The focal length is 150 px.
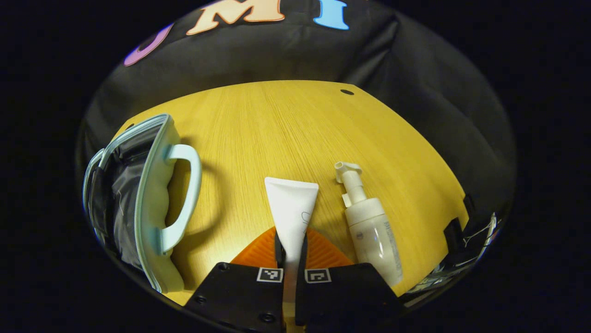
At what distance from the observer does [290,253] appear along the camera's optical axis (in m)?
0.100

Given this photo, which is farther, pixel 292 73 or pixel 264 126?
pixel 292 73

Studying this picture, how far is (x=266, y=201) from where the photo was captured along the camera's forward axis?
177 millimetres

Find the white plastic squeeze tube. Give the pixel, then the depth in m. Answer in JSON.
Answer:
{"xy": [292, 209], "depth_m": 0.135}

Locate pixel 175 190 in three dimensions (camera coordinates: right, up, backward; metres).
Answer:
(-0.175, -0.035, -0.164)

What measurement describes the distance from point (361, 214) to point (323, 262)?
0.080 metres

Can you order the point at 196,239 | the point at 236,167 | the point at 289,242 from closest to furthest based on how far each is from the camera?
the point at 289,242
the point at 196,239
the point at 236,167

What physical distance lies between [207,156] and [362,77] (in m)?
0.765

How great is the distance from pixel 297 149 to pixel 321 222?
13.7 cm

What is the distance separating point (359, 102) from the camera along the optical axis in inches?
16.32

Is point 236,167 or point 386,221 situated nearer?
point 386,221

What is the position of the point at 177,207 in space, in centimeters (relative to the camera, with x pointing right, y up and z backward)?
(-16.1, -5.9, -14.9)

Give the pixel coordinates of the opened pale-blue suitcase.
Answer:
(138, 203)

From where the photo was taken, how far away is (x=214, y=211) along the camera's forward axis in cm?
16.0

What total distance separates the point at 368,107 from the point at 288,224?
0.473 meters

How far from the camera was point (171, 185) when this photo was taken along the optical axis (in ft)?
0.550

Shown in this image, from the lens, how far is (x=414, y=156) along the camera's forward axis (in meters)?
0.266

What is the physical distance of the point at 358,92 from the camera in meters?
0.503

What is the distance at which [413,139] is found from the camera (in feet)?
1.034
